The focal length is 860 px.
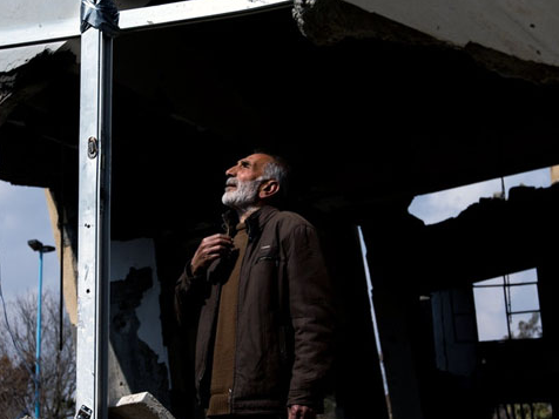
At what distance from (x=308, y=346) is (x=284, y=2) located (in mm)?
1574

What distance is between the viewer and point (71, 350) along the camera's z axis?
20.4 meters

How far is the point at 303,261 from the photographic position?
3.42 metres

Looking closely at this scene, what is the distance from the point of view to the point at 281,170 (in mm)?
3979

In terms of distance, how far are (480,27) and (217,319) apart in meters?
1.62

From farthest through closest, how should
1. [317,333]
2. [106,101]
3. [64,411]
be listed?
1. [64,411]
2. [106,101]
3. [317,333]

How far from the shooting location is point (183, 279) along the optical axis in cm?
379

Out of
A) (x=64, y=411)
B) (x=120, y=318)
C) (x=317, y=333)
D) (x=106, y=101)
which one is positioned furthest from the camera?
(x=64, y=411)

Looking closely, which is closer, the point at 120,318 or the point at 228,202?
the point at 228,202

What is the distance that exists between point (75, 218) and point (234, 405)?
3.45 m

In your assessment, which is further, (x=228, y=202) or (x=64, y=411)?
(x=64, y=411)

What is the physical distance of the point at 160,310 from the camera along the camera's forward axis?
6.30 m

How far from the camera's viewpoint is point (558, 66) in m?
3.45

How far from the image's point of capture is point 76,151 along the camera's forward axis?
242 inches

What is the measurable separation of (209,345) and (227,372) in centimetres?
20

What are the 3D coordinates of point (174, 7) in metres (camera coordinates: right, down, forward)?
(-0.49, -0.93, 3.98)

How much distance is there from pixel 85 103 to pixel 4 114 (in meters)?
0.55

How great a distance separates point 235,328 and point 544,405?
61.5 feet

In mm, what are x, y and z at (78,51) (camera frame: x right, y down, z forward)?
(-957, -752, 4088)

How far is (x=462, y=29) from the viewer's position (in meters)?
3.53

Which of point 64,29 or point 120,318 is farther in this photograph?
point 120,318

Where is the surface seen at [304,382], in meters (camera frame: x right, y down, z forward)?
(0.09, 0.65, 3.20)

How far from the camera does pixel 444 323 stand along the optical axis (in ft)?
38.6
